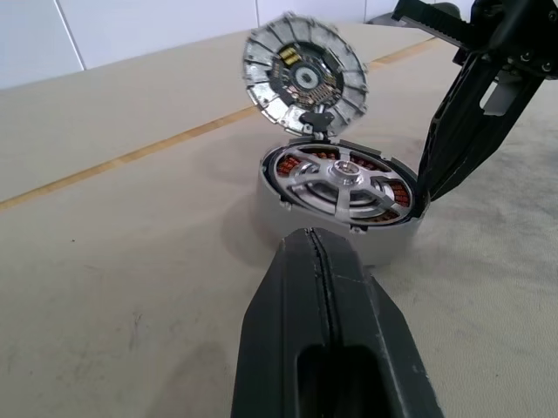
- Depth to the motor housing at (x=340, y=187), please. Report lengths in inches.
- 6.8 inches
- Using depth, how far is the motor housing at (x=340, y=187) from the spot at pixel (x=188, y=350), in inches?
- 4.1 inches
- What depth would a depth sensor at the camera report for the spot at pixel (x=188, y=350), in inches?
- 5.5 inches
- does the spot at pixel (x=75, y=344) sit further than 4 inches away from the lens
(Y/N)
- Y
- Depth estimate for the spot at pixel (x=457, y=353), please. Report lengths in inches.
- 5.0 inches
- Find out if the spot at pixel (x=467, y=265) is farther than 10 inches from the camera
(Y/N)
- N
